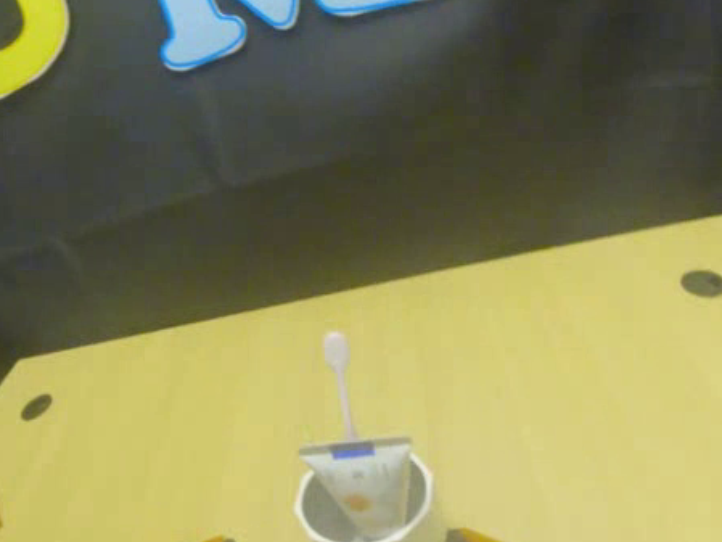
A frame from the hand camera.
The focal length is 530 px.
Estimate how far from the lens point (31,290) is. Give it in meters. Its depth is about 0.705 m.
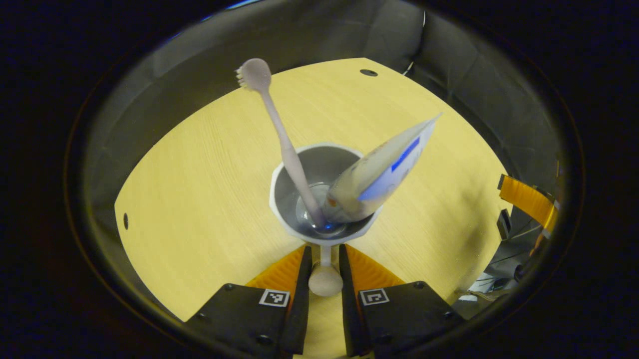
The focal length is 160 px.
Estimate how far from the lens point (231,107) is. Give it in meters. Its depth is about 0.269 m.
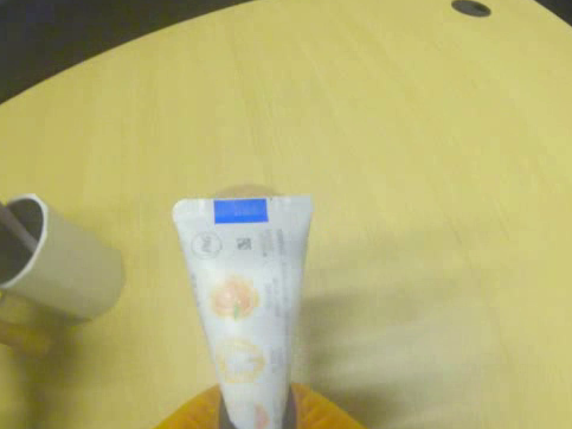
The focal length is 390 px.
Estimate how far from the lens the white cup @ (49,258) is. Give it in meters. Its depth is about 0.218 m.
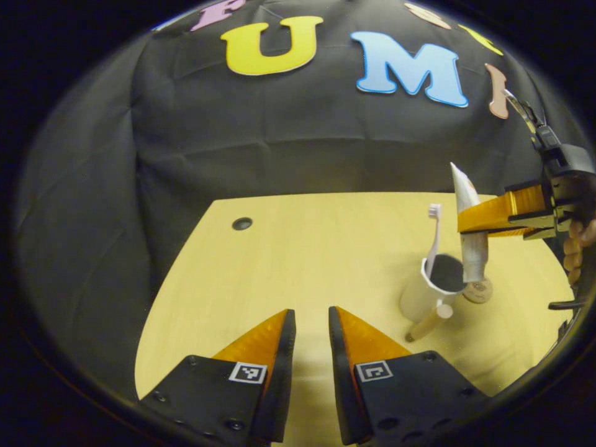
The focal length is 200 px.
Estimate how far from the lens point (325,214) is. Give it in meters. Its depth is about 0.545 m.
